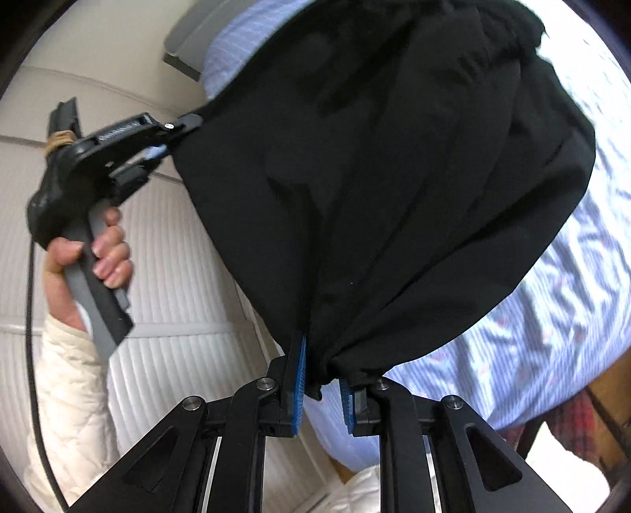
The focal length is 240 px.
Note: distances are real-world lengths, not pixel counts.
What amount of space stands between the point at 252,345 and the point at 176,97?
1899 mm

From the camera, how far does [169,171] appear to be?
1.226 m

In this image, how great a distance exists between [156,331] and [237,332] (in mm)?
423

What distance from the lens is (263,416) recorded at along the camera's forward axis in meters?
0.064

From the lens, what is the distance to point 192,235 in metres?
1.141

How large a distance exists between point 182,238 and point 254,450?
1.224 meters

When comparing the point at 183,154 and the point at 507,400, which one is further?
the point at 507,400

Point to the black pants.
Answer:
[386, 165]

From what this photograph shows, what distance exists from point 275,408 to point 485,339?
310 mm

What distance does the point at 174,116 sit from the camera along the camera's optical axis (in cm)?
146.6

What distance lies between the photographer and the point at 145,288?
726 millimetres

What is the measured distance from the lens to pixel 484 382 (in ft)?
0.813

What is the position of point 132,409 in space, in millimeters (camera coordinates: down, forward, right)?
(365, 413, -481)

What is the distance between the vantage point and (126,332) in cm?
13.6

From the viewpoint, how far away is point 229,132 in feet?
0.579

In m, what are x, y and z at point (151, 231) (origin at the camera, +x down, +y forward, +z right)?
(-0.168, 0.901, -0.746)

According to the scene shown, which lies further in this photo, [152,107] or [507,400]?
[152,107]

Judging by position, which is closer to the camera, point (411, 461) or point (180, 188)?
point (411, 461)

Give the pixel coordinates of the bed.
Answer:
[552, 315]
